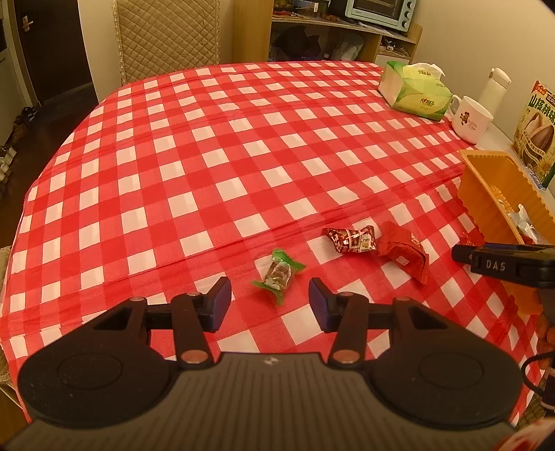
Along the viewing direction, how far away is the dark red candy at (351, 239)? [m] 0.24 m
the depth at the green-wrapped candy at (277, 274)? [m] 0.21 m
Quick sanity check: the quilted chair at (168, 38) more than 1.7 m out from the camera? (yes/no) No
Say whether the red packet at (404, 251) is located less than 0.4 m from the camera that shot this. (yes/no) Yes
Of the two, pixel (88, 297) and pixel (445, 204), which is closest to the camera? Pixel (88, 297)
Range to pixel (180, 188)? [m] 0.27 m
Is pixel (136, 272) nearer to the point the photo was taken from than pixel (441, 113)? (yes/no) Yes
